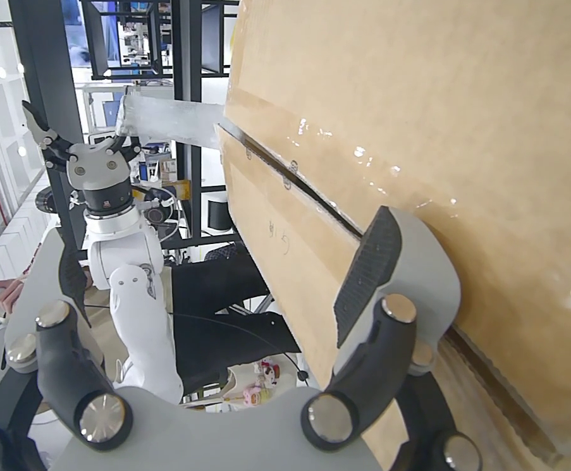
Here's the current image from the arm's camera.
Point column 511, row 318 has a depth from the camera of 0.085m.
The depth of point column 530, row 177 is 0.076m.
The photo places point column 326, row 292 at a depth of 0.170m.
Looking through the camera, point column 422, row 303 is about 0.087m away.
